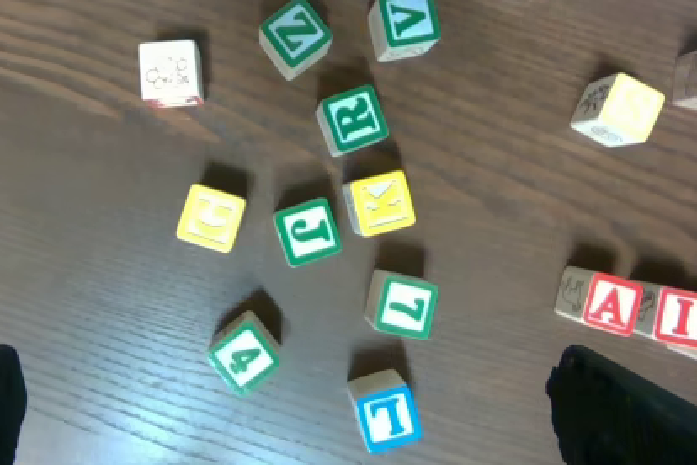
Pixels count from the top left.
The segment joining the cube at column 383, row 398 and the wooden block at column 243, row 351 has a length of 78 millimeters.
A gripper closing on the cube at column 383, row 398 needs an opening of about 32 millimeters.
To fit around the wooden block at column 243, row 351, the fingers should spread 34 millimeters.
